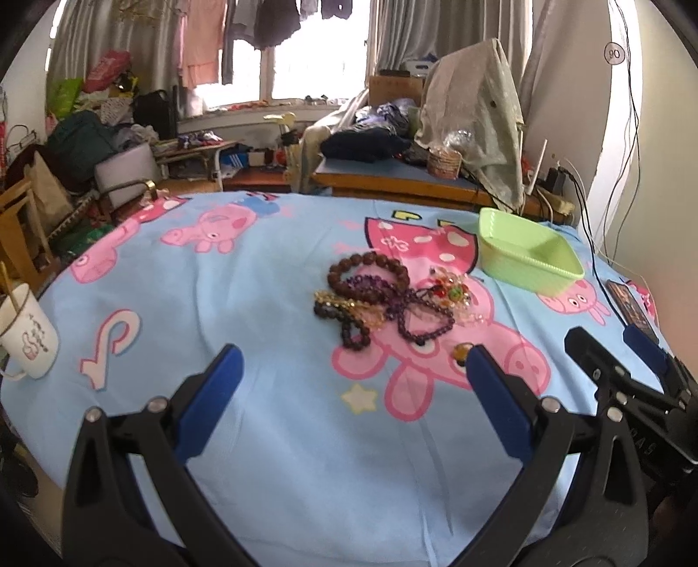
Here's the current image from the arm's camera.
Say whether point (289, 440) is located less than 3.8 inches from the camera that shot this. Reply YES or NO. NO.
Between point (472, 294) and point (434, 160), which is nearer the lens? point (472, 294)
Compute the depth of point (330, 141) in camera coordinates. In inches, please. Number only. 25
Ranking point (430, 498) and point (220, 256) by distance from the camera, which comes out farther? point (220, 256)
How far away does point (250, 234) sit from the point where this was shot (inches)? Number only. 15
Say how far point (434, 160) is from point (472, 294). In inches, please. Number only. 16
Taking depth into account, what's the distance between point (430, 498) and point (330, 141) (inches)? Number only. 28
